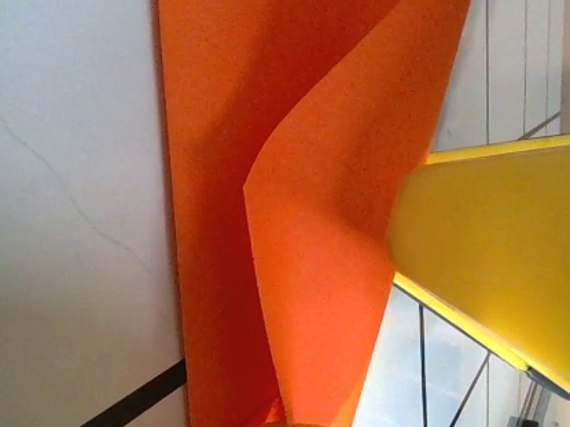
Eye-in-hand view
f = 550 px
### Give the depth of the spot at <317, 7> relative to the camera.
10.1 cm, roughly.

### How far off is the spot at <239, 359> from whoever took this picture?
About 9.4 cm.

### Report the depth value at the spot at <397, 247>.
Close to 7.8 cm.

### Calculate the distance from the spot at <317, 7> to the spot at <396, 214>.
About 4.4 cm.

